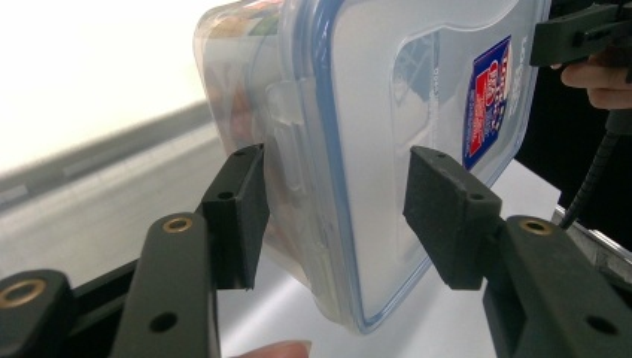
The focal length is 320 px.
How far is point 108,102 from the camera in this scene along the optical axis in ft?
1.181

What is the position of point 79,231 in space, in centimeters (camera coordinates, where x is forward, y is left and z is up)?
(27.4, 20.2, -4.5)

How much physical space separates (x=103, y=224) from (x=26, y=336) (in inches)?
10.83

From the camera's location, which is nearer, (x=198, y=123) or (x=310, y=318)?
(x=310, y=318)

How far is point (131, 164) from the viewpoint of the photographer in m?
0.326

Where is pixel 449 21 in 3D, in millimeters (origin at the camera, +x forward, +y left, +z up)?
(131, -54, 64)

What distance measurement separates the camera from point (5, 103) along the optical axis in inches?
11.95

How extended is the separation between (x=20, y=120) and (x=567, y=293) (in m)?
0.425

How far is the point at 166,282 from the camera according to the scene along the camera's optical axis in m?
0.057

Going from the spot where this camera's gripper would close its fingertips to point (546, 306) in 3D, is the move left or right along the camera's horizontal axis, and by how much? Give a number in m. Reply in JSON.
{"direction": "right", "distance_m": 0.027}

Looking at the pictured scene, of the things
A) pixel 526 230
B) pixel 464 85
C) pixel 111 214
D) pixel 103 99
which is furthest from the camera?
pixel 103 99

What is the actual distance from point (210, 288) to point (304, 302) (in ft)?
0.869

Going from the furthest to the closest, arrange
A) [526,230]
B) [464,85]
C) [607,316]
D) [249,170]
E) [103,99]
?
[103,99], [464,85], [249,170], [526,230], [607,316]

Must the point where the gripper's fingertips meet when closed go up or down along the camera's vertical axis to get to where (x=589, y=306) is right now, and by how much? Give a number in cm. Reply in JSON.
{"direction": "down", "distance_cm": 1.8}

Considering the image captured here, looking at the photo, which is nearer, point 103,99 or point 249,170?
point 249,170

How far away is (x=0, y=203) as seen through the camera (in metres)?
0.272

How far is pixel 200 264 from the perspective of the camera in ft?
0.200

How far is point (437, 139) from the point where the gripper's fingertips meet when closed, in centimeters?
7.2

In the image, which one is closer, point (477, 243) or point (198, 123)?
point (477, 243)

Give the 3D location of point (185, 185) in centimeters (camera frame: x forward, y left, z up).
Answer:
(32.9, 13.3, -0.7)

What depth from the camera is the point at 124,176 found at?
31.6cm

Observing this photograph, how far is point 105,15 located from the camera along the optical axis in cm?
33.8

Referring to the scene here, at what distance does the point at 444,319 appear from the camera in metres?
0.332

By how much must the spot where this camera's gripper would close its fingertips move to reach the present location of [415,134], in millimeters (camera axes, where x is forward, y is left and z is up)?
(24, -32, 21)

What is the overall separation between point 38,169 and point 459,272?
368 mm

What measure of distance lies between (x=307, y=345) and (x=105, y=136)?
295 mm

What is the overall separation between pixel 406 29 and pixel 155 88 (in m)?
0.369
